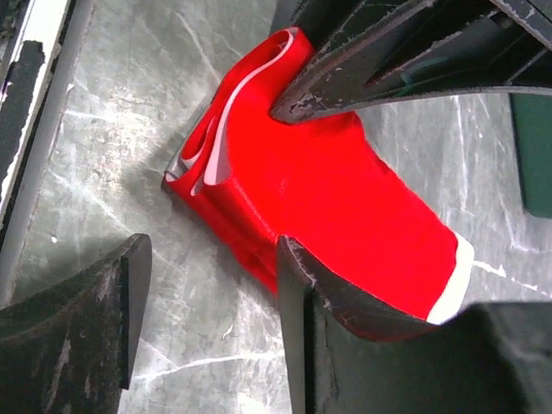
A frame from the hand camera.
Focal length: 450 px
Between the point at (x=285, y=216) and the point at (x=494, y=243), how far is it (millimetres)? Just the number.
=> 306
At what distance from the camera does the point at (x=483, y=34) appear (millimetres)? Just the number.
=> 158
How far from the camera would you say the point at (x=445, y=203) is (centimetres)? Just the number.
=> 33.5
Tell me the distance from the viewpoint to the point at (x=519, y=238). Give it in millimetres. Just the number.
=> 469
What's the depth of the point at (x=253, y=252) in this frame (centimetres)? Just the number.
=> 16.8
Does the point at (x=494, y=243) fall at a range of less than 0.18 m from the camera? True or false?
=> False.
